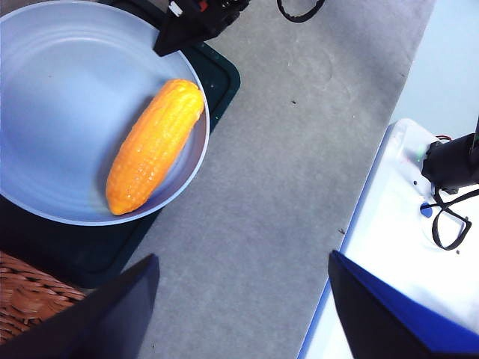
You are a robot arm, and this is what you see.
what's the x/y/z offset of the yellow-orange corn from the fingertips in inches? camera axes: x right, y up, z backward

(-3.1, 2.3, -6.7)

